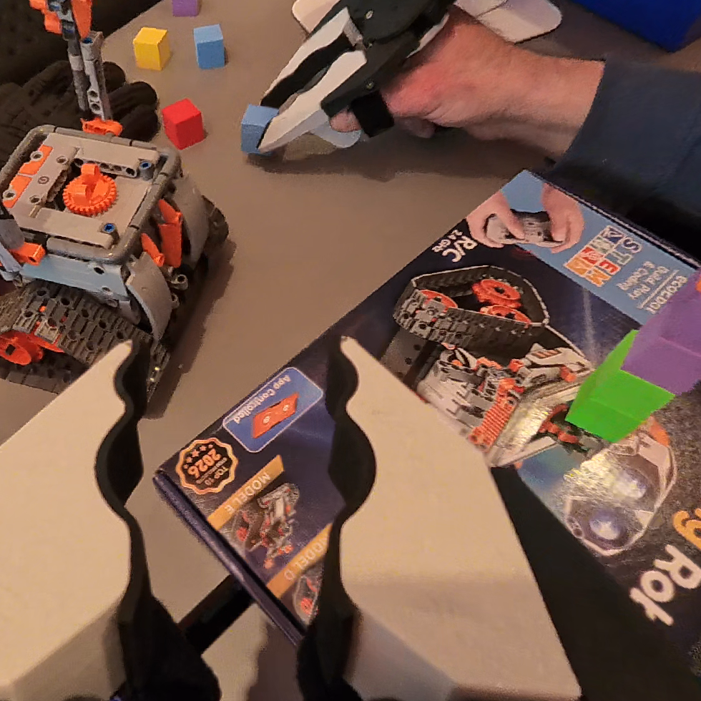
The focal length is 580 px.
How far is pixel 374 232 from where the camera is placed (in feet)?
1.52

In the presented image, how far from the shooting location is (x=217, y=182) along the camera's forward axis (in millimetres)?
479

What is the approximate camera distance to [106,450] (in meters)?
0.09

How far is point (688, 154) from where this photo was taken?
1.377 feet

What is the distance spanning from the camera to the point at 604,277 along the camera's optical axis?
0.38 metres

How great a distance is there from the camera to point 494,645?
6.7cm

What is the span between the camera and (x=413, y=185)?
496 millimetres

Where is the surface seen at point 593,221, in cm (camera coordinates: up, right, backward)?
(7.6, 14.1, -40.4)

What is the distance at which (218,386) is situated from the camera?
1.226 ft

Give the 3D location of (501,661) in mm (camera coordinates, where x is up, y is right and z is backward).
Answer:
(-35, 16, -66)

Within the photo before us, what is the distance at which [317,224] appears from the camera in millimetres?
463
